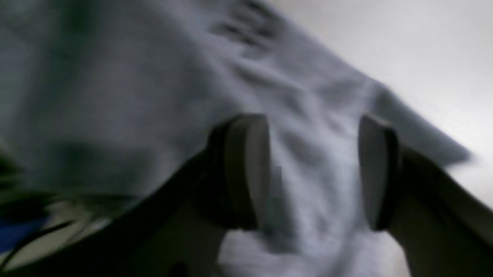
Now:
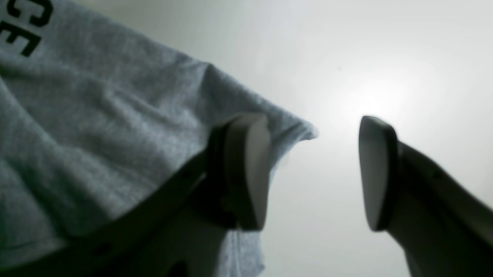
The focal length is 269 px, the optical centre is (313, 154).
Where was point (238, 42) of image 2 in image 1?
[407, 68]
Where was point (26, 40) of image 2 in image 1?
[255, 48]
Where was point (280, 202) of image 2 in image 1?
hidden
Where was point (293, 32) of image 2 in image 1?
[459, 63]
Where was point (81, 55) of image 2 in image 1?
[287, 64]
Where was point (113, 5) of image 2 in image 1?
[315, 26]
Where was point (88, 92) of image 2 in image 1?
[287, 95]
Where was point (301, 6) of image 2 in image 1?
[472, 39]
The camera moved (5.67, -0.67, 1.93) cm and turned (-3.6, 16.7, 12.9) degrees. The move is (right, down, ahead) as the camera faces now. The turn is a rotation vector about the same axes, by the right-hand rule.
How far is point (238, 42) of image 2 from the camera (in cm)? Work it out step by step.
In image 1: (407, 68)
Lens distortion: small
Without the rotation = (407, 68) rotated by (3.6, -16.7, -12.9) degrees = (304, 44)
Shift in x = 304 - 238 = 66 px
Pixels from centre = 304 - 313 = -9 px
Depth = (focal length × move right - pixels from centre × move ahead) / shift = (269 × 5.67 - (-9) × 1.93) / 66 = (1525.23 - (-17.37)) / 66 = 1542.6 / 66 = 23.4 cm
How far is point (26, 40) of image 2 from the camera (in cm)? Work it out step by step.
In image 1: (255, 48)
Lens distortion: too large to triangulate
Depth by eye ≈ 16.9 cm
